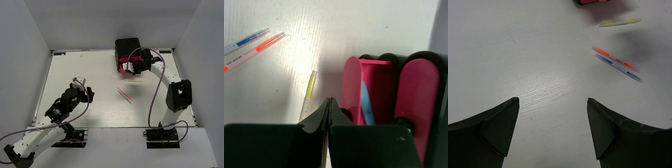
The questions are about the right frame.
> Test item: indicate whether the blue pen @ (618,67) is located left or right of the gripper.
Right
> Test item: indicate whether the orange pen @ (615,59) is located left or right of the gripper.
Right
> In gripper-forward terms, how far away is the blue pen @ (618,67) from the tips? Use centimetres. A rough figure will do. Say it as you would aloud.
Twenty-one centimetres
